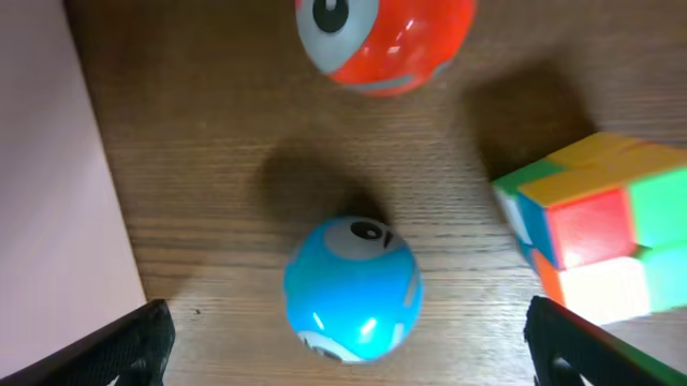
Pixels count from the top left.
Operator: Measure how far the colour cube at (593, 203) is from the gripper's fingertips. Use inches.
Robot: Around 3.5 in, I'd say.
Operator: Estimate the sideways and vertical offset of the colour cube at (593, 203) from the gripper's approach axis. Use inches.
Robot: Go 3.2 in to the right and 0.8 in up.
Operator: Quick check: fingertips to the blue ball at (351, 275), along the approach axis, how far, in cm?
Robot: Close to 3.3 cm.
